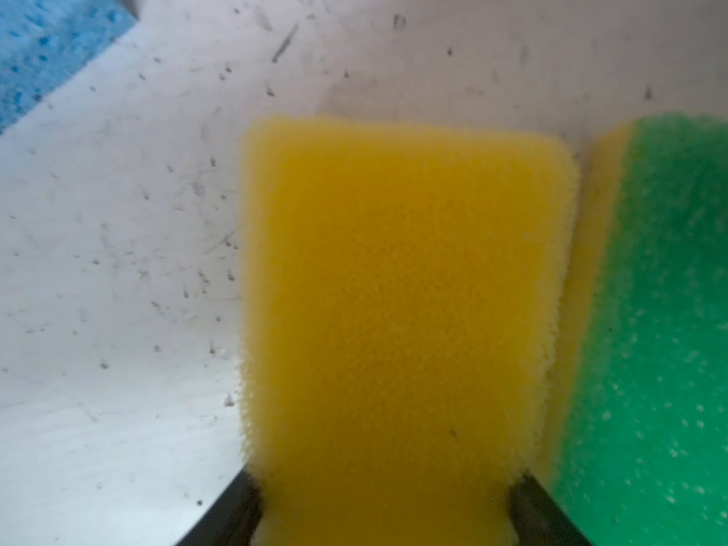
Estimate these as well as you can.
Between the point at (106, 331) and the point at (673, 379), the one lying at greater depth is the point at (106, 331).
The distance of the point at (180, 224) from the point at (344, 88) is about 6.2 cm.
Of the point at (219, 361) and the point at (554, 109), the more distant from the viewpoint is the point at (219, 361).
